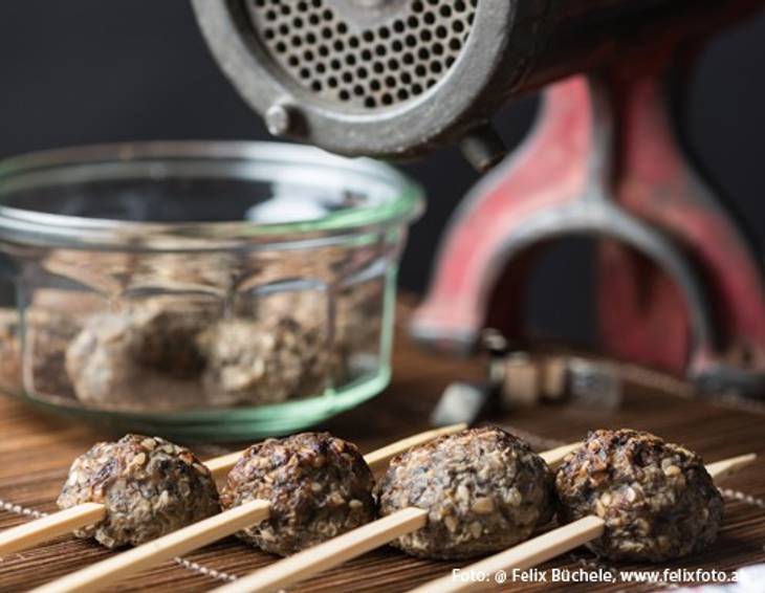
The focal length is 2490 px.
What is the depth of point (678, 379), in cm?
71.3
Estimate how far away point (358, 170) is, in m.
0.703
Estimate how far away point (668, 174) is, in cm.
69.8
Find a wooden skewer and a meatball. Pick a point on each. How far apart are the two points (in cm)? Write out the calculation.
Wooden skewer: at (405, 445), depth ~ 59.0 cm
Meatball: at (468, 492), depth ~ 54.2 cm
Difference in the image plane ~ 1.5 cm
Depth difference = 59.0 - 54.2 = 4.8 cm
Straight-line distance = sqrt(difference in the image plane**2 + depth difference**2) = sqrt(1.5**2 + 4.8**2) = 5.0 cm
